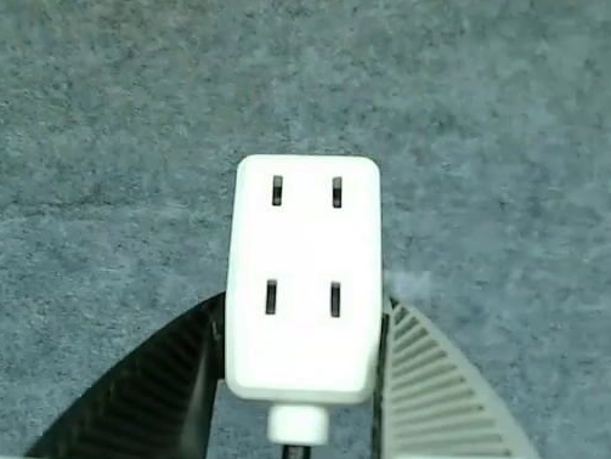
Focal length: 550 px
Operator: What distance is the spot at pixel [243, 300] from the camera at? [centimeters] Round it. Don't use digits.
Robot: Eleven centimetres.
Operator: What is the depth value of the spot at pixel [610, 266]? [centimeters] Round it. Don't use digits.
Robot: Twenty-three centimetres.
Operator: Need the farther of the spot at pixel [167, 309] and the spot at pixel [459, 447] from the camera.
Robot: The spot at pixel [167, 309].
